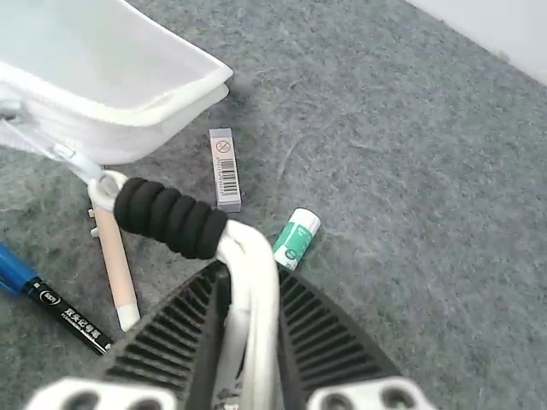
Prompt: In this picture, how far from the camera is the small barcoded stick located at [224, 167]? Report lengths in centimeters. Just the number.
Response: 28.1

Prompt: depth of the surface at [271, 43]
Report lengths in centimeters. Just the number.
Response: 34.5

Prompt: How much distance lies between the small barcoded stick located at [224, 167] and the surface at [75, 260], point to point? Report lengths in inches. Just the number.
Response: 4.5

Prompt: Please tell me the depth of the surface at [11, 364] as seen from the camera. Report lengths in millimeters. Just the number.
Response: 212

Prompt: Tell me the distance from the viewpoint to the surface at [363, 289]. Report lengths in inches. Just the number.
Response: 10.4

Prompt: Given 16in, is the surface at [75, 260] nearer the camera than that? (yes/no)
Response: Yes.

